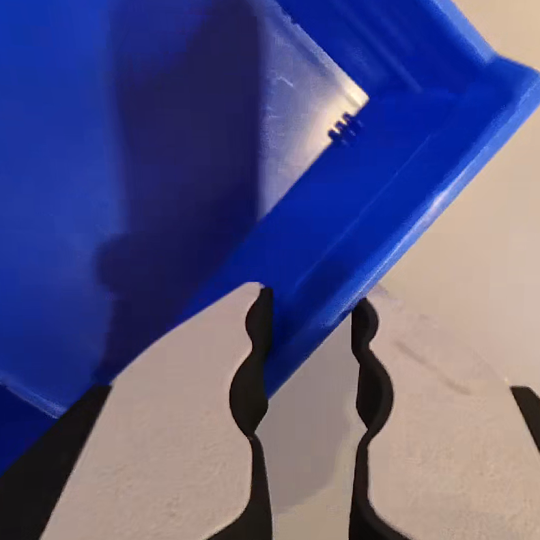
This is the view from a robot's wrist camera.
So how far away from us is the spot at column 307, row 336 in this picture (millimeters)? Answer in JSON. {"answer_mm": 126}
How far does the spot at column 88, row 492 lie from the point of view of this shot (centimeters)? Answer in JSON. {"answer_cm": 7.5}
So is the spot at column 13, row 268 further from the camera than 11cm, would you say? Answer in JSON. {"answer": true}
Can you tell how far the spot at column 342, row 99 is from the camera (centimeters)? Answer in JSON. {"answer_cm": 19.7}
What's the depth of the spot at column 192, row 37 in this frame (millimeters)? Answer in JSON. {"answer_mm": 193}
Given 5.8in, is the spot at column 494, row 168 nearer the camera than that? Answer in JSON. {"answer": false}
